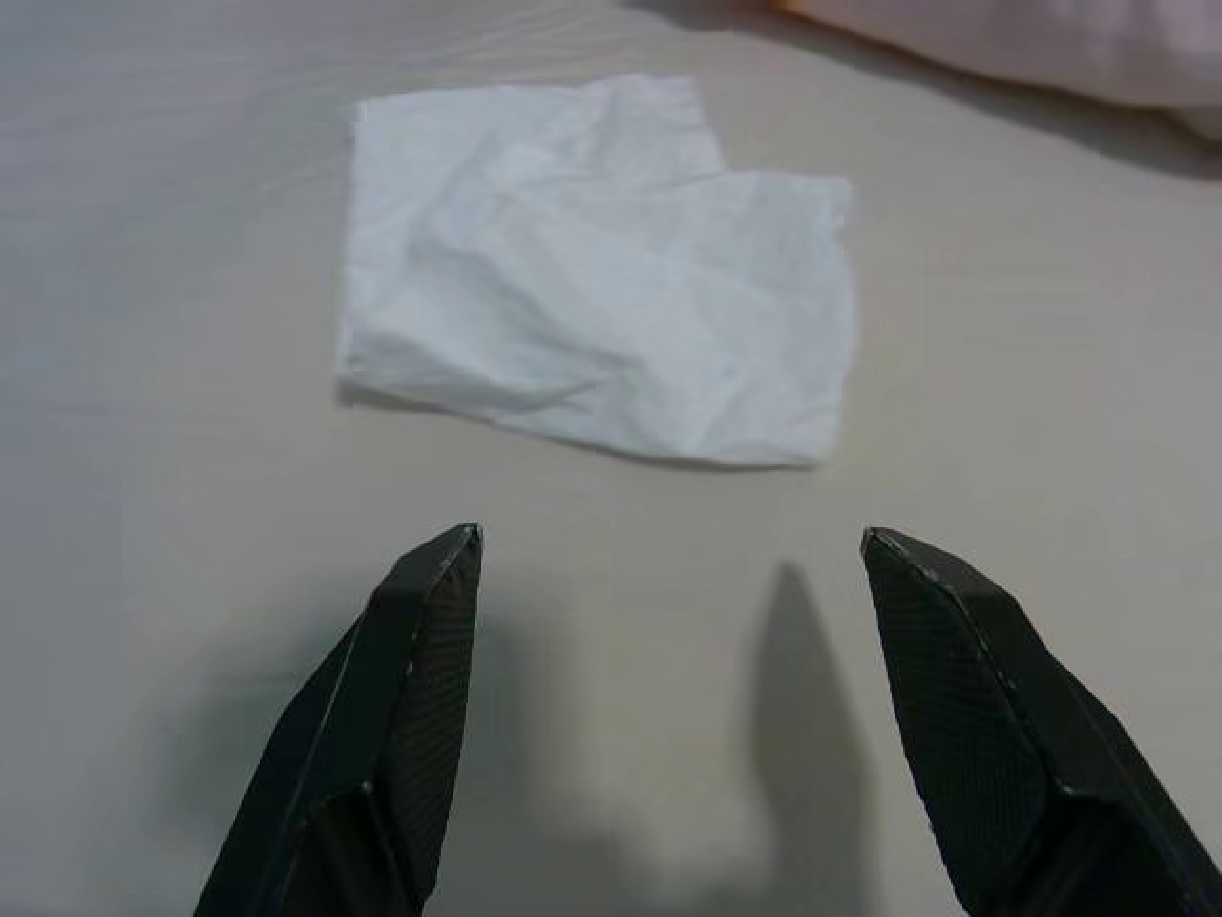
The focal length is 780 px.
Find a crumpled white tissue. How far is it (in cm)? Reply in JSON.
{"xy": [596, 268], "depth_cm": 16.6}
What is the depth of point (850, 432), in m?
0.151
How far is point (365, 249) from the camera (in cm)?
18.9
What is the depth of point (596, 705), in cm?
13.0
